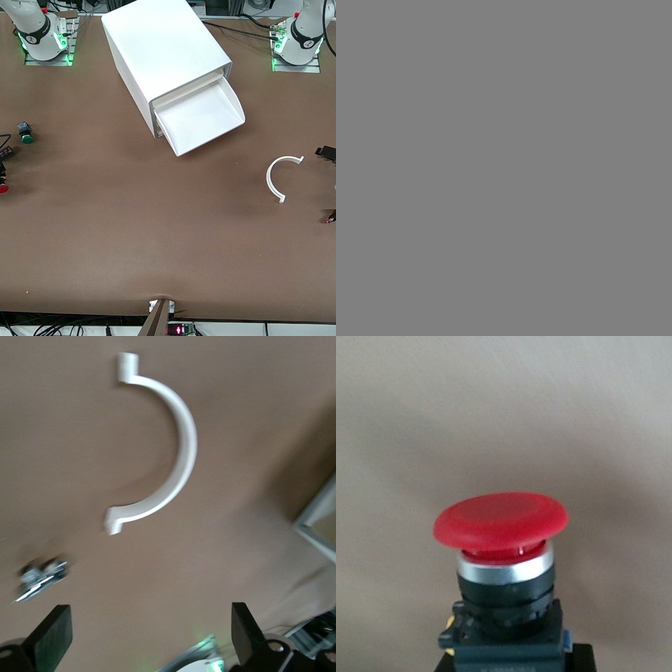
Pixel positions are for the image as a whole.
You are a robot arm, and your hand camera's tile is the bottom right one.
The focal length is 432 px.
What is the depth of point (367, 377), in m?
0.19
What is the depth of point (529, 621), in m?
0.13
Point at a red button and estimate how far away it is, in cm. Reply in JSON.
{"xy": [502, 520], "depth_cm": 13.0}
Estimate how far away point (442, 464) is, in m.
0.19
